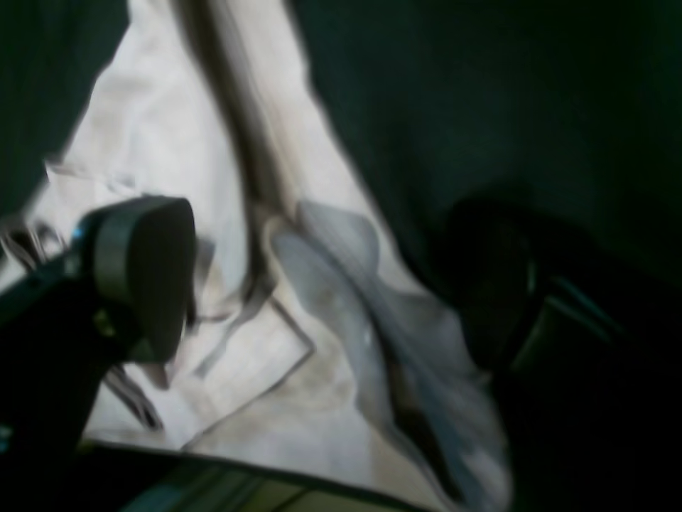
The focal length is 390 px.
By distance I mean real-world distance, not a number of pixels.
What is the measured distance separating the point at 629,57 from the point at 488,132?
1.05 inches

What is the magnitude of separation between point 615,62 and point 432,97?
3.5 cm

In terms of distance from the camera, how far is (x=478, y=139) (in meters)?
0.091

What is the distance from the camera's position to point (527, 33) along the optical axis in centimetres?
8.1

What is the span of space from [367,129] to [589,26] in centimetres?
4.6

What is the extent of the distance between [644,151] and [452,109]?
3.9cm

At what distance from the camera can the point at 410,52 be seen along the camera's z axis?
0.309ft

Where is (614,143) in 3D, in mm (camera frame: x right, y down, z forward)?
(54, -22, 80)

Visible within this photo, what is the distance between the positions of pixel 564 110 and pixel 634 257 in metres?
0.032

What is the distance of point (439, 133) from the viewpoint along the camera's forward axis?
9.1 centimetres

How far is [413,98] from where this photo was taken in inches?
3.64

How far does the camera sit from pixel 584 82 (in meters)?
0.080

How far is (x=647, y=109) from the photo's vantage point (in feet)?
0.249

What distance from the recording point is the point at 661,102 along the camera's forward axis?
0.075 m

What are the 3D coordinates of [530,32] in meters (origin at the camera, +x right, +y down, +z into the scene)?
(0.038, -0.045, 0.081)

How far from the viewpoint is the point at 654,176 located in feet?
0.251

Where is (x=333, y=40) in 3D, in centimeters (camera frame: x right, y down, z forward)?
(-0.2, -5.2, 9.4)
